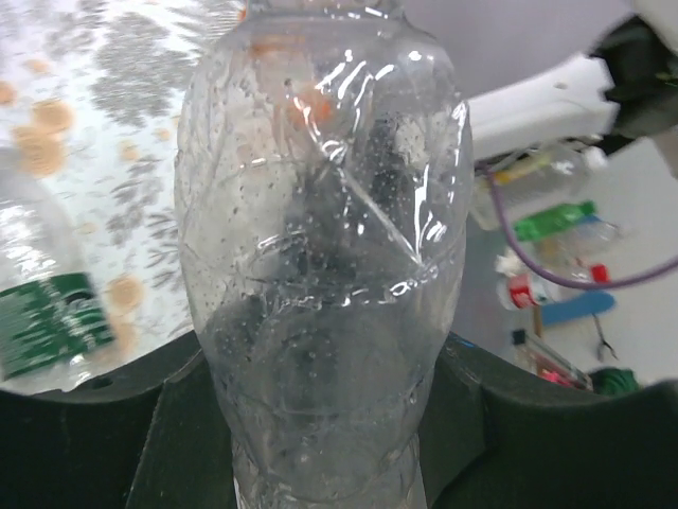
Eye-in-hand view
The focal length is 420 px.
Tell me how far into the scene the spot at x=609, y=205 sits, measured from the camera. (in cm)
About 231.7 centimeters.
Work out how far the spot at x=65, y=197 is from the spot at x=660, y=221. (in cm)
It comes to 255.9 centimeters.
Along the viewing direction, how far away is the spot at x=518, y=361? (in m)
Around 0.747 meters.
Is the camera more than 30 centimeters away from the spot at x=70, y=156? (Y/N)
Y.
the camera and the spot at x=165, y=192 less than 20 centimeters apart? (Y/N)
N.
